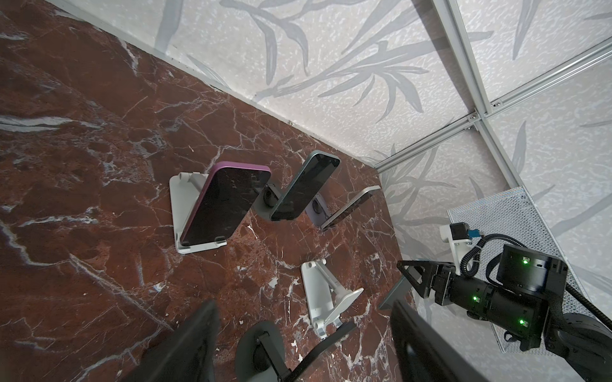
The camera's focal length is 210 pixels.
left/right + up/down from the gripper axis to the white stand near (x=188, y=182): It's 17.4cm left and 4.8cm down.
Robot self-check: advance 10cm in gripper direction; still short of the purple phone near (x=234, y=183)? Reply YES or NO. YES.
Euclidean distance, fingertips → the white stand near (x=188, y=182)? Distance is 29.9cm.
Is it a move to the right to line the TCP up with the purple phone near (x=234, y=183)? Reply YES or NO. NO.
